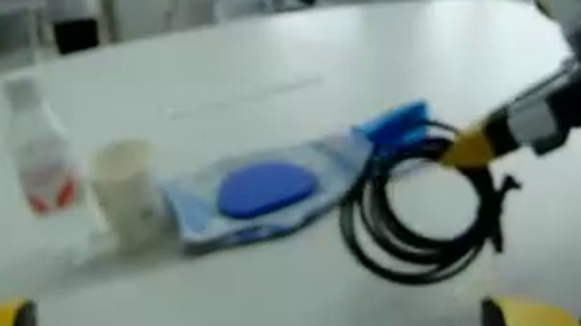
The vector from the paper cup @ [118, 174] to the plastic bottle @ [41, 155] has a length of 6.8 centimetres.
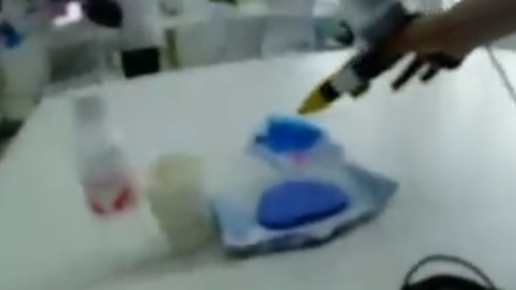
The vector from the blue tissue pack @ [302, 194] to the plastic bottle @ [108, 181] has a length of 22.4 centimetres.
